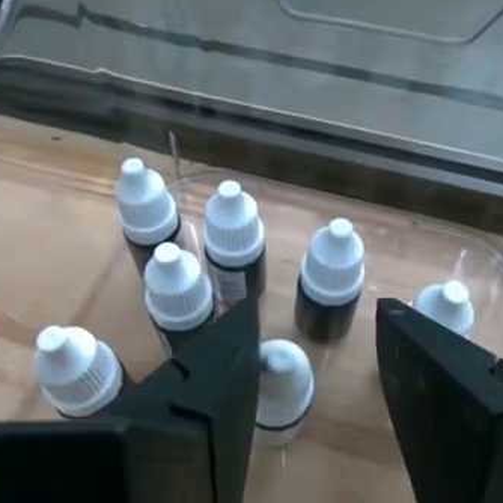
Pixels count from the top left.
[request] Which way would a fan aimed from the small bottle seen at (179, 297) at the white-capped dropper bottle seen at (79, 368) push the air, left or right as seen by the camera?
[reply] left
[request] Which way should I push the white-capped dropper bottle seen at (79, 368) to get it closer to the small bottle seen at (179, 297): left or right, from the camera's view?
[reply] right
